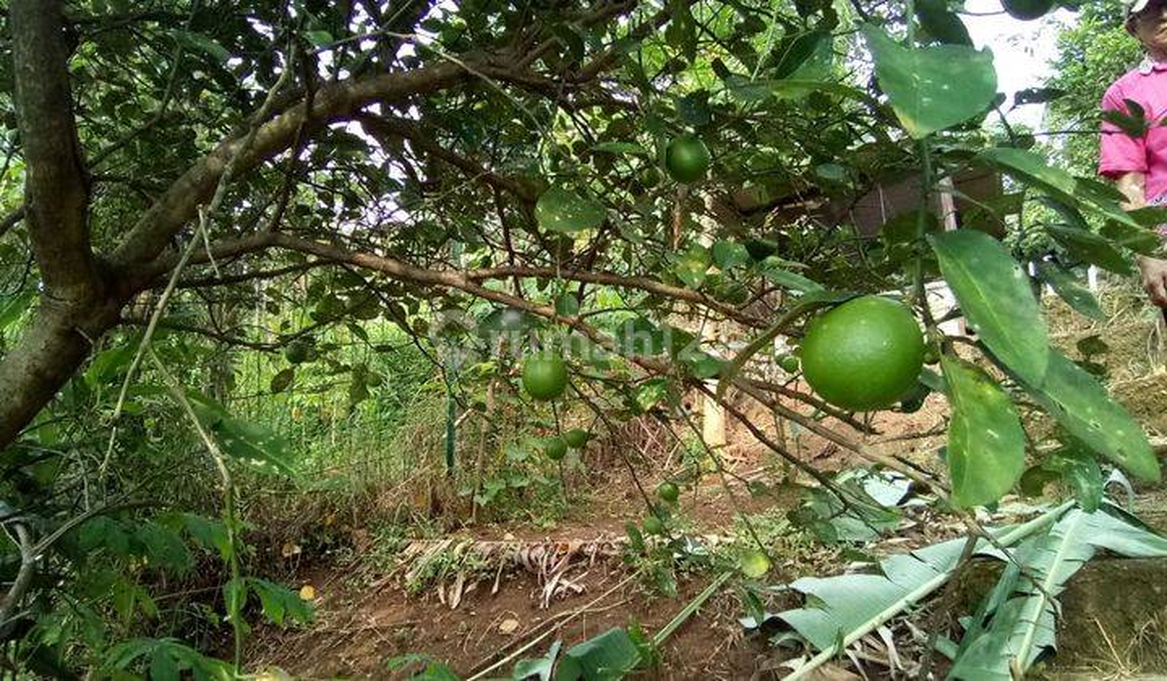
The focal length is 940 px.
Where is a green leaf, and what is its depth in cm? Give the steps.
Pixel: (1055, 182)
Endpoints: (983, 151), (1138, 224)
Apparent span = sqrt((1138 - 983)^2 + (224 - 151)^2) = 171 px
Real span: about 8.8 cm
Depth = focal length * real span / apparent span = 940 * 8.8 / 171 = 48.4 cm
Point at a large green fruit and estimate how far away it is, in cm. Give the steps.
Pixel: (863, 354)
Endpoints: (803, 375), (919, 333)
Apparent span = sqrt((919 - 803)^2 + (375 - 333)^2) = 123 px
Real span: about 6.8 cm
Depth = focal length * real span / apparent span = 940 * 6.8 / 123 = 52.0 cm
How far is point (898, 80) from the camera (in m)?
0.457
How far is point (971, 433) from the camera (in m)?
0.444
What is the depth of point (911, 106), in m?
0.448
